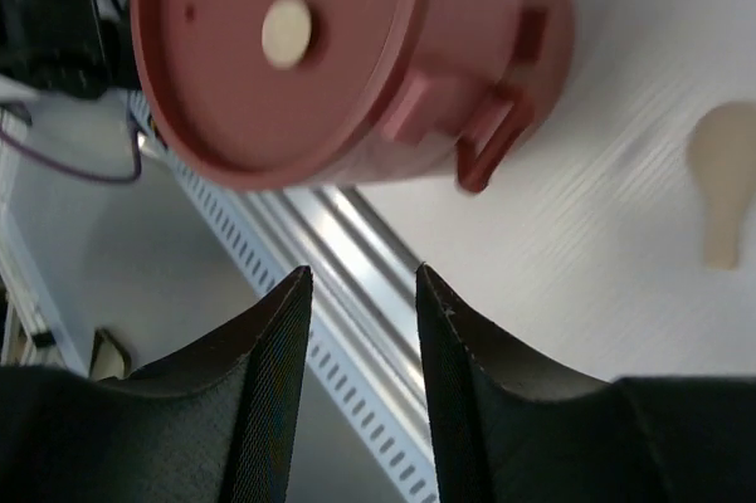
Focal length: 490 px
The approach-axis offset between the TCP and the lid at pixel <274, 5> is 7 centimetres.
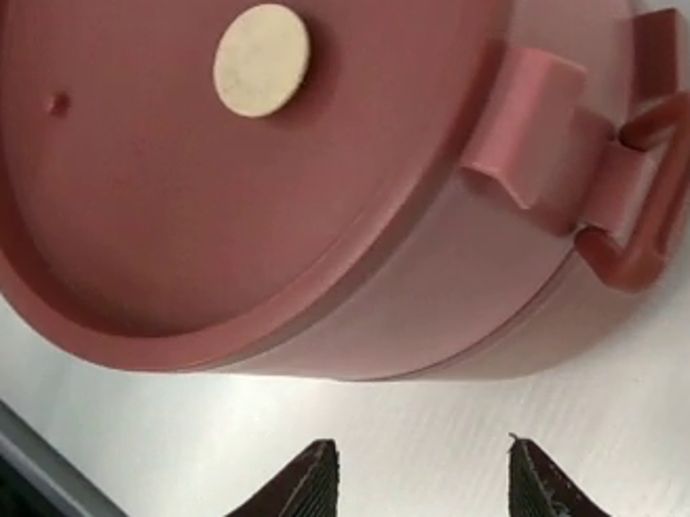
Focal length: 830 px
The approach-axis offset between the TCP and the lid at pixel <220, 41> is 7 centimetres.
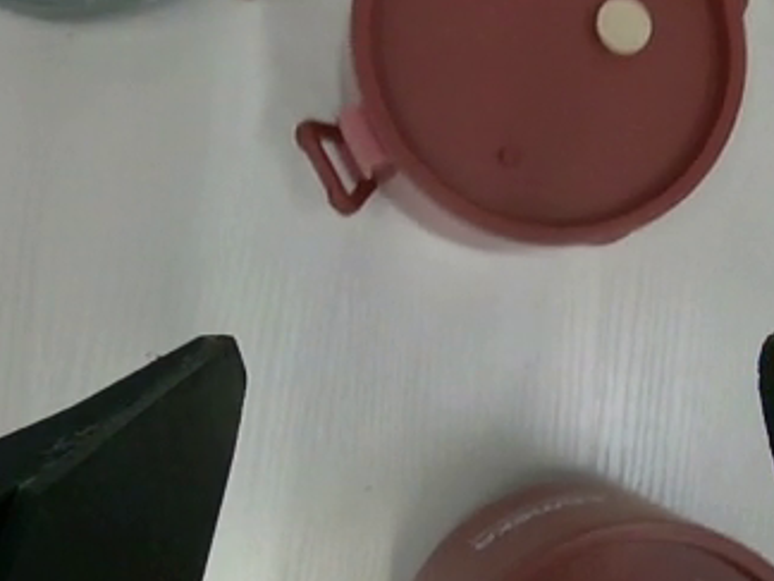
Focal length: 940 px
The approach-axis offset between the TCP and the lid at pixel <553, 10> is 20 centimetres.
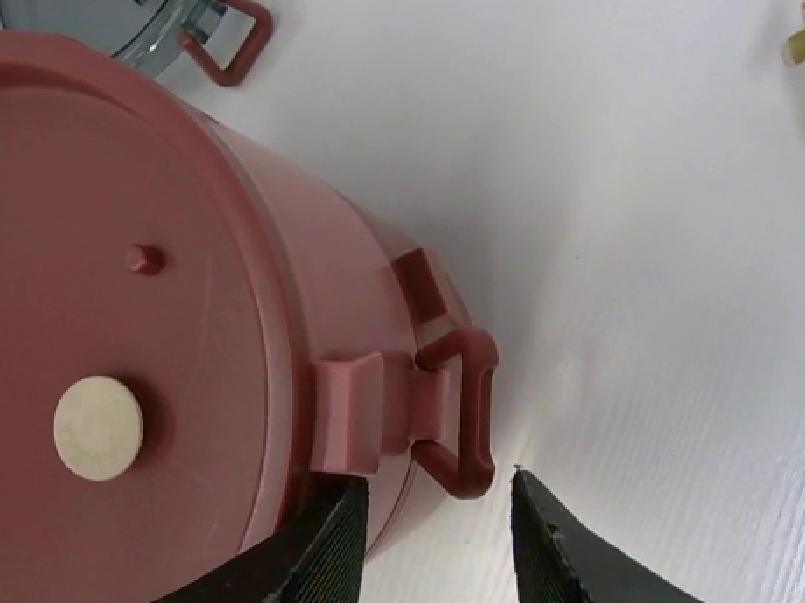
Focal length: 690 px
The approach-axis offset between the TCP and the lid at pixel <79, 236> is 3 centimetres.
